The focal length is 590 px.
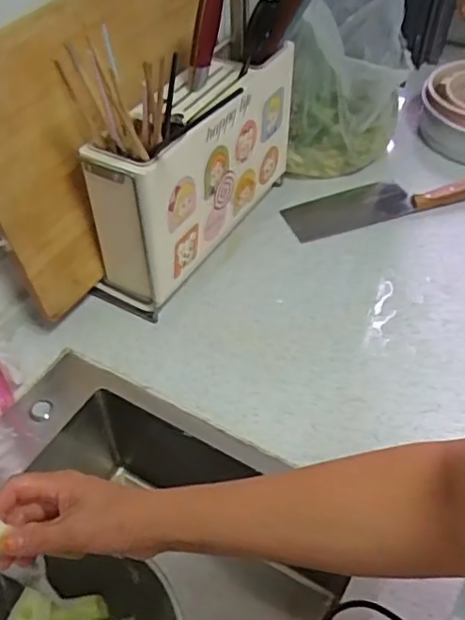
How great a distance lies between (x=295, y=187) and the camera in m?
1.000

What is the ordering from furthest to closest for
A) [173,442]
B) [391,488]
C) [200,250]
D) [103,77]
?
[200,250] > [173,442] > [103,77] > [391,488]

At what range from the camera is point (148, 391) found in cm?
71.6

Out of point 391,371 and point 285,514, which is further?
point 391,371

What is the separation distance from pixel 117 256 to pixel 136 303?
78 millimetres

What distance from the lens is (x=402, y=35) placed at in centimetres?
96.1

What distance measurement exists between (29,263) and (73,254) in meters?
0.069

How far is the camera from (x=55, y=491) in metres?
0.428

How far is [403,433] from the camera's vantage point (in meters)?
0.679

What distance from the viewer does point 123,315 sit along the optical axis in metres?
0.797

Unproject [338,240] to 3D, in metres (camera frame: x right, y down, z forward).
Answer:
(0.156, -0.102, 0.909)

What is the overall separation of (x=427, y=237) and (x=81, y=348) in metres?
0.529

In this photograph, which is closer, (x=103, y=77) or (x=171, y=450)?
(x=103, y=77)

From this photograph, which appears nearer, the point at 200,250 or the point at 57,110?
the point at 57,110

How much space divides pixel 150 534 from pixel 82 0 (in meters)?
0.558

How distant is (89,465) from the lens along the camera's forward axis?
0.852 m

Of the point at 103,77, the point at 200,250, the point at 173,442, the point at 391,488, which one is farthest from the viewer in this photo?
the point at 200,250

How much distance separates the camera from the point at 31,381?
2.340 ft

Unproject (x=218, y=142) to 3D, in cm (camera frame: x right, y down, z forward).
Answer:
(-1.9, -20.5, 73.6)

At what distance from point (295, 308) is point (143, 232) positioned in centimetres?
24.3

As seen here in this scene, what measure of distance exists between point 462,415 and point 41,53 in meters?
0.618

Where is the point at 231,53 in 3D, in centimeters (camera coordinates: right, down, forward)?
(-0.4, -35.2, 83.2)

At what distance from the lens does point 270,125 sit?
2.776 ft
